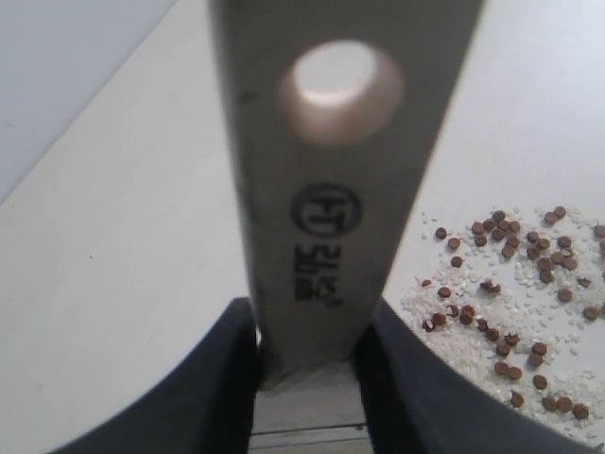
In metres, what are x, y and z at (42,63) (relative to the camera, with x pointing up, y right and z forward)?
(0.117, -0.214, 0.388)

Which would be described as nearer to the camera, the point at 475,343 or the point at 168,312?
the point at 475,343

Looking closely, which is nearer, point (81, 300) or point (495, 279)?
point (495, 279)

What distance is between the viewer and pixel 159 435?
6.3cm

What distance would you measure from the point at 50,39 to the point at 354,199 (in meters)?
0.407

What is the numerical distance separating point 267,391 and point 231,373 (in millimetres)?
36

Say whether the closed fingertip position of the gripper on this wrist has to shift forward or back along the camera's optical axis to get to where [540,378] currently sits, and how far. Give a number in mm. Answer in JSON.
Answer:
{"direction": "forward", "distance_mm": 151}

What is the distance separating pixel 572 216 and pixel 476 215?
58mm

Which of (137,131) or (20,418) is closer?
(20,418)

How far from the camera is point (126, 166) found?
0.406 metres

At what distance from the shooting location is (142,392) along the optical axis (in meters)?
0.327

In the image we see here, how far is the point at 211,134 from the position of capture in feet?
1.310

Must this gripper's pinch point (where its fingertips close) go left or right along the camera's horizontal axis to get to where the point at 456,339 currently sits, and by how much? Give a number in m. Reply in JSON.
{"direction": "right", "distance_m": 0.095}

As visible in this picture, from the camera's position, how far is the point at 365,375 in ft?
0.346

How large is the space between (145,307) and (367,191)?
324 mm

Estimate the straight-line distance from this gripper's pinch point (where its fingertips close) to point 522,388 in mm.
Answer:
212

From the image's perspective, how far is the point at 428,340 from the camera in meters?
0.294

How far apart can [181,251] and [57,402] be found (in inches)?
5.39

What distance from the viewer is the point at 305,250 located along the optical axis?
2.82 inches

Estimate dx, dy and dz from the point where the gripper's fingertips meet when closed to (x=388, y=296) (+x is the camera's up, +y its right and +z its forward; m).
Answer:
(-0.029, 0.057, 0.193)

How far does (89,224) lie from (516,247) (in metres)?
0.328

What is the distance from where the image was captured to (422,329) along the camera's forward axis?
0.297m

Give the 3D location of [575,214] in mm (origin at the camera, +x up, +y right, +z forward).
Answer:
(-5, 178, 306)

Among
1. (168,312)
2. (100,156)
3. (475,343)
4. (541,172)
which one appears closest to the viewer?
(475,343)

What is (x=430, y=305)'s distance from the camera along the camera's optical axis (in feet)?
0.989

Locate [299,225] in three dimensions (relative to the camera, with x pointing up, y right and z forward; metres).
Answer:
(-0.003, 0.000, 0.067)

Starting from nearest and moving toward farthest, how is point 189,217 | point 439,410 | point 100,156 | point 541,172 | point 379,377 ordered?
point 439,410
point 379,377
point 541,172
point 189,217
point 100,156
